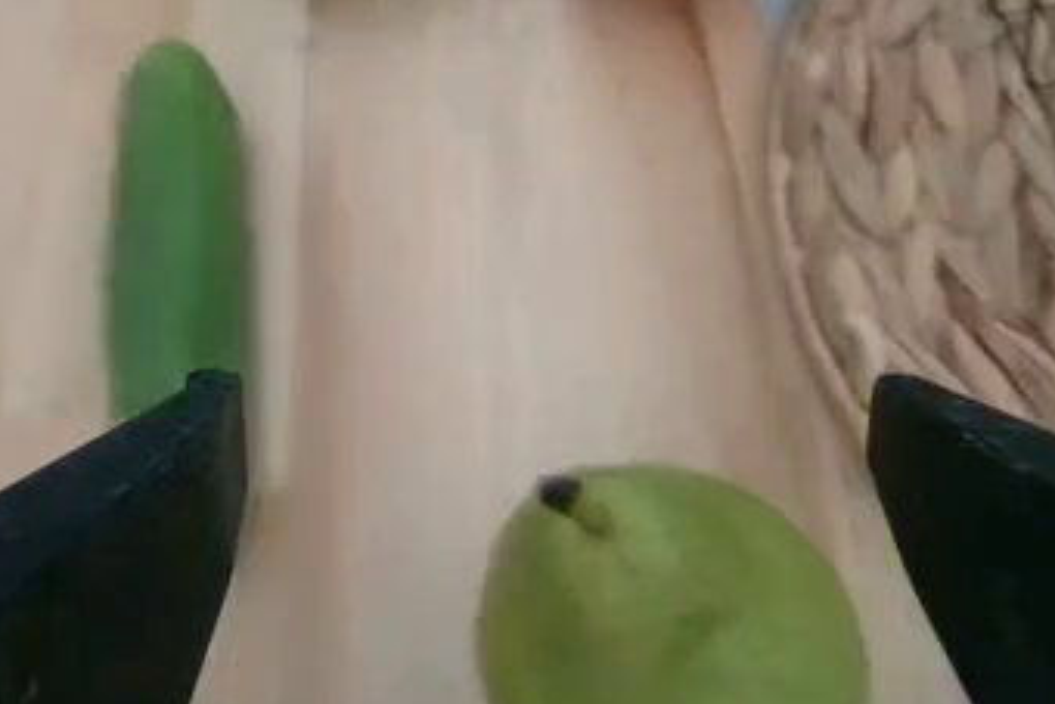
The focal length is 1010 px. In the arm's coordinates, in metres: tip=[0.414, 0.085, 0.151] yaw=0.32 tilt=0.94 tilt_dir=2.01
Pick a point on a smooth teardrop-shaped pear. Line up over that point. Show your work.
Smooth teardrop-shaped pear: at (674, 634)
Spot straight below the gripper: (607, 580)
Error right in the image ≈ 0.010 m
Error up in the image ≈ -0.007 m
Image right, in the arm's axes = (cos(yaw), sin(yaw)) = (cos(0.32), sin(0.32)) = (0.949, 0.315)
Image up, in the arm's axes = (-sin(yaw), cos(yaw)) = (-0.315, 0.949)
Move = error right × image right + error up × image up = 0.010 × (0.949, 0.315) + (-0.007) × (-0.315, 0.949) = (0.012, -0.003) m
New position = tip + move = (0.414, 0.085) + (0.012, -0.003) = (0.426, 0.082) m
Length of the move = √(0.012² + (-0.003)²) = 0.012 m
Lined up before the move (within 0.02 m)? 0.012 < 0.02, so yes
